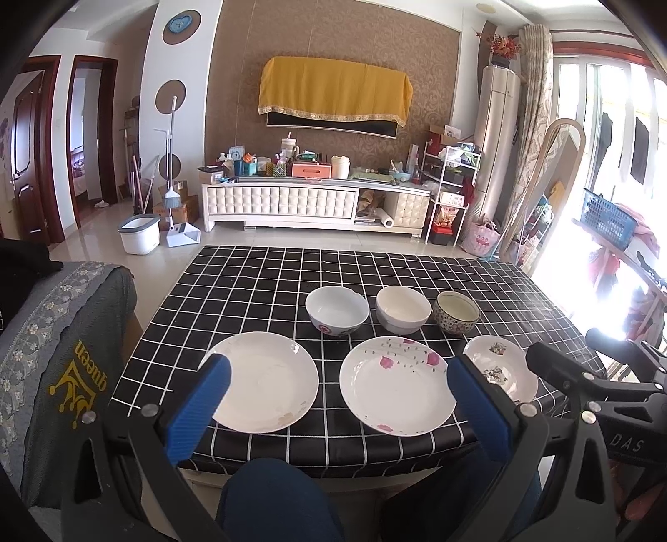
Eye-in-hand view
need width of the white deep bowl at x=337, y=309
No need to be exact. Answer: 11cm
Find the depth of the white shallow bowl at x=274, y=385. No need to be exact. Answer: 35cm
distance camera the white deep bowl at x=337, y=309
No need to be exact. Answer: 50cm
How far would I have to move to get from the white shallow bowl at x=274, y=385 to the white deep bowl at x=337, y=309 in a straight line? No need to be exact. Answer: 20cm
